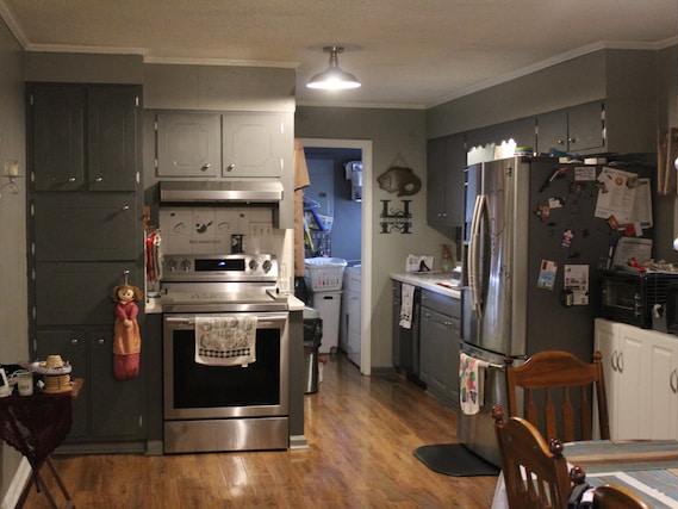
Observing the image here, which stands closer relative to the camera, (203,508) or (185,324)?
(203,508)

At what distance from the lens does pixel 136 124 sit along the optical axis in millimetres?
4801

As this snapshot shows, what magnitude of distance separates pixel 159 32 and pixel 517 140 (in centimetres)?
250

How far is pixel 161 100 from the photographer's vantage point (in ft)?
16.8

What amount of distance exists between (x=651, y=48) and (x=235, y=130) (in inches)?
100

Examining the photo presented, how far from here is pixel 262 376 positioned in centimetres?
496

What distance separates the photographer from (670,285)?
389cm

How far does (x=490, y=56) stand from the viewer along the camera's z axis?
16.2 ft

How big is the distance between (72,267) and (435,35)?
8.16 ft

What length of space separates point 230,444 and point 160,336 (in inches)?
30.8

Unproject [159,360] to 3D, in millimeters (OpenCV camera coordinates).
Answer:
(-1086, 640, 4839)

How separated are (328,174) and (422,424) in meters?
3.91

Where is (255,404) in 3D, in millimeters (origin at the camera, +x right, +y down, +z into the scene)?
(-513, 922, 4936)

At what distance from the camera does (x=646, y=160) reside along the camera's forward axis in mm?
4701

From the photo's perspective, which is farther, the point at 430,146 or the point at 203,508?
the point at 430,146

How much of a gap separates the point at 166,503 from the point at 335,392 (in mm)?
2577

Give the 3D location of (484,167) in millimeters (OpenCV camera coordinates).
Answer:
(833, -499, 4635)

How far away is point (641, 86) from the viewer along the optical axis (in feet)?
15.0

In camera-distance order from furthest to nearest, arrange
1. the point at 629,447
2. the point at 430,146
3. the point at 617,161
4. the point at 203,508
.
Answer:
1. the point at 430,146
2. the point at 617,161
3. the point at 203,508
4. the point at 629,447

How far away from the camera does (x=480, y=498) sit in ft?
13.5

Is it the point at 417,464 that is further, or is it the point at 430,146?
the point at 430,146

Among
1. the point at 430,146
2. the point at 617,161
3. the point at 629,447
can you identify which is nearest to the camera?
the point at 629,447

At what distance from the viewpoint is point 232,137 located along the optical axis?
206 inches
